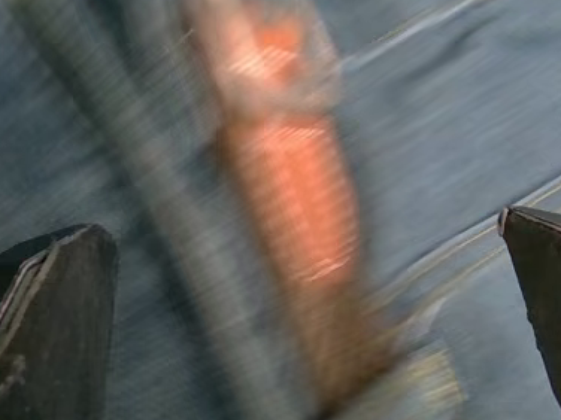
Query: Let me check the distance from the spot at (479,143) to the spot at (106,231). Measure in m.
Result: Just about 0.115 m.
Query: which one is more distant the spot at (411,253) or the spot at (42,383)
Result: The spot at (411,253) is the more distant one.
Query: If you stretched a string from the spot at (400,221) straight to the spot at (340,191), how long would it be? Measure in m.
Result: Looks like 0.019 m.
Query: Of the spot at (400,221) and the spot at (146,175), which is a longer way from the camera?
Result: The spot at (400,221) is the farther one.
Query: Give me the range from the camera to the spot at (340,191). Measure in m.
Result: It's 0.136 m away.
